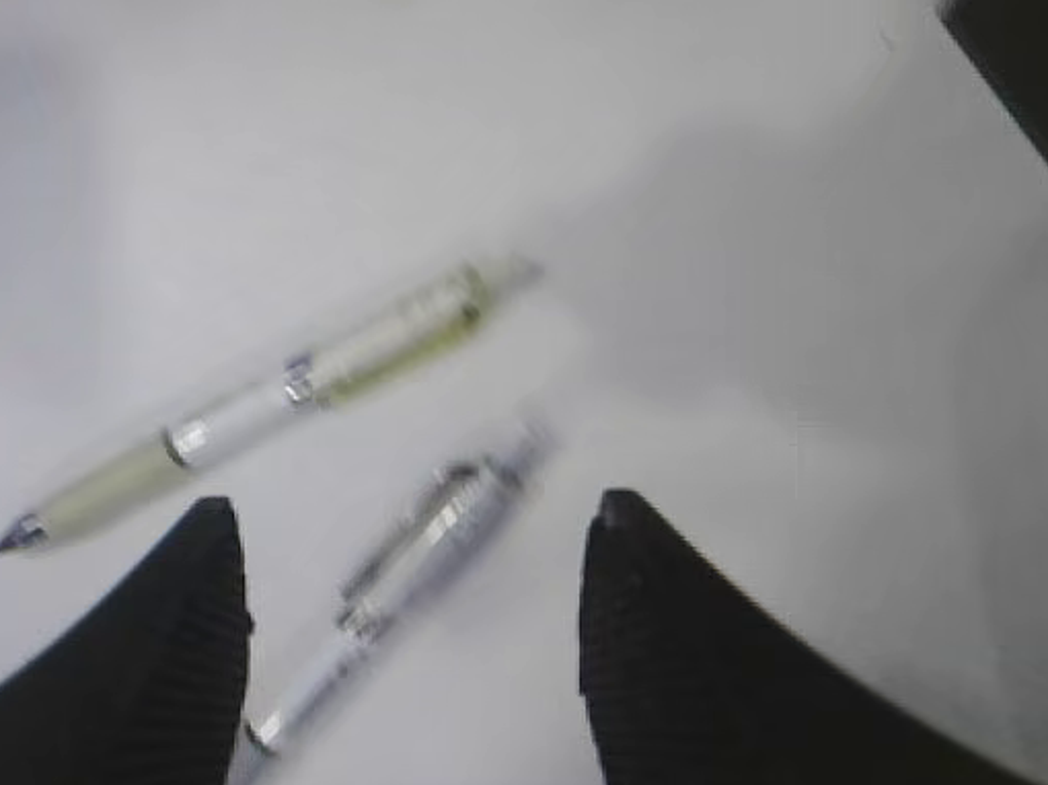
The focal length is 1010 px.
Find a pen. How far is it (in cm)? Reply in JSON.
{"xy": [442, 313], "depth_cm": 23.7}
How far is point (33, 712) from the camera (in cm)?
7.4
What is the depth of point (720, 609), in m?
0.09
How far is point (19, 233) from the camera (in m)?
0.28
